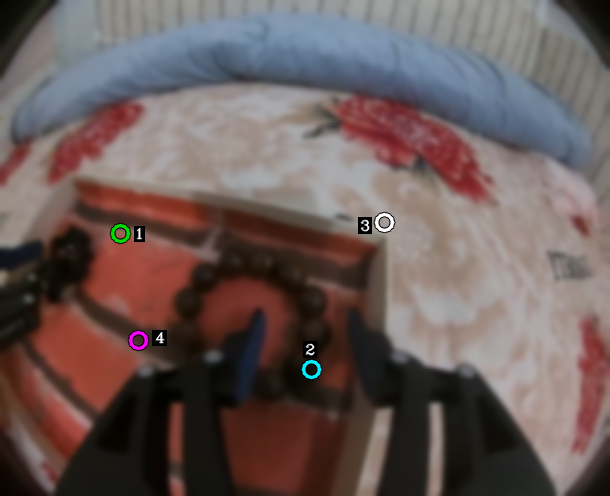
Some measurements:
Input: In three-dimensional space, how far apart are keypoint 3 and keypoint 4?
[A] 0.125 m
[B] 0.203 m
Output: [B] 0.203 m
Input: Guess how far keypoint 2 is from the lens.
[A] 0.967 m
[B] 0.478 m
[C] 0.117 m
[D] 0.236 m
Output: [C] 0.117 m
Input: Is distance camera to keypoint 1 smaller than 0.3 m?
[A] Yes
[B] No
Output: [A] Yes
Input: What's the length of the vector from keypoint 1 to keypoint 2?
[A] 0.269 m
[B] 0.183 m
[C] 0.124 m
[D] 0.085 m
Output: [B] 0.183 m
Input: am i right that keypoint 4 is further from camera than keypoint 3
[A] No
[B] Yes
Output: [A] No
